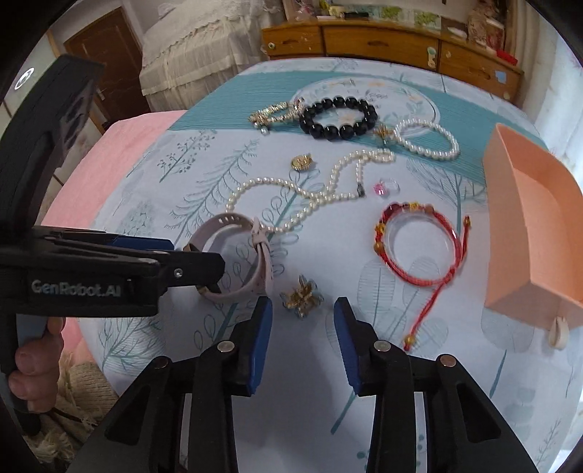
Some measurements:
**Question:** Less than 10 centimetres from the camera: is that where the surface at (451, 388) is? Write 1 for yes and 0 for no.
**Answer:** 1

**Question:** Let me know the depth of the surface at (294, 128). (Unit: centimeters) Round it. Just the number.
**Answer:** 22

**Question:** What's the camera's distance to the surface at (254, 290) in centimeters? Round it. Just the number.
**Answer:** 14

